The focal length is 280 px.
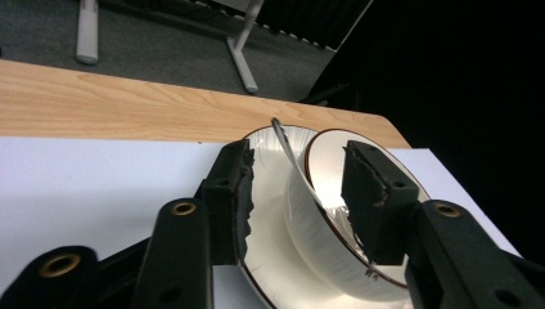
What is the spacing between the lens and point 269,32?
2184mm

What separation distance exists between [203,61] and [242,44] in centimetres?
25.9

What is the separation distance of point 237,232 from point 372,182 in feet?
0.141

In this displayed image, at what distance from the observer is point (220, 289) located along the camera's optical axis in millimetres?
162

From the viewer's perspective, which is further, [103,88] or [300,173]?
[103,88]

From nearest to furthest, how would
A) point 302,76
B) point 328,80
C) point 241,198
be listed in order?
point 241,198 → point 328,80 → point 302,76

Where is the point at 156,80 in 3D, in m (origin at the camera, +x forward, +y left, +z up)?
(1.208, 0.501, 0.321)

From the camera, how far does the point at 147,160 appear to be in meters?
0.195

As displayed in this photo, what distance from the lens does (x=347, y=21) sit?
233.8cm

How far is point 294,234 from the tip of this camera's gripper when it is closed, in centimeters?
6.1

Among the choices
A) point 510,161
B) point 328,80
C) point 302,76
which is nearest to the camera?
point 510,161

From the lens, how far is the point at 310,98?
1.429 meters

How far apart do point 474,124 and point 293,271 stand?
3.441ft

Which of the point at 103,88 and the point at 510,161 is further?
the point at 510,161

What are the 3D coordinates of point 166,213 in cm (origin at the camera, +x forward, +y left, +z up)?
(6.8, 2.6, -1.4)

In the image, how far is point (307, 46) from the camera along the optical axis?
240.0cm

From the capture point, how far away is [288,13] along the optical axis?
2113 mm

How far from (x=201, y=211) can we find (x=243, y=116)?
0.830 ft

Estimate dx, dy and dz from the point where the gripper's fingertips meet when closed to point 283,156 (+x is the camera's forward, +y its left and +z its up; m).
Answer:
(0.132, 0.000, 0.005)

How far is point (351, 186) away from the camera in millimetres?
105

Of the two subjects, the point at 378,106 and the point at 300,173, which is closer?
the point at 300,173

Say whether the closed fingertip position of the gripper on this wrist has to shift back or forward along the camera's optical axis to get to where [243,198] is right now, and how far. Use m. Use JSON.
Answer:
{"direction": "back", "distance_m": 0.027}

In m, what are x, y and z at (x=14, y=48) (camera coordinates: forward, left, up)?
(0.989, 0.916, 0.378)

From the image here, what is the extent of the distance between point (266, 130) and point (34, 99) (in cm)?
17.7

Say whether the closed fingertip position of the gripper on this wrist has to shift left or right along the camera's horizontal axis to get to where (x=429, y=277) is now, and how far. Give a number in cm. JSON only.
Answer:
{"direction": "right", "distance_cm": 2.8}

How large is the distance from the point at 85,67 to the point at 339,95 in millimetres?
1120

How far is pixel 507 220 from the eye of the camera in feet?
2.795
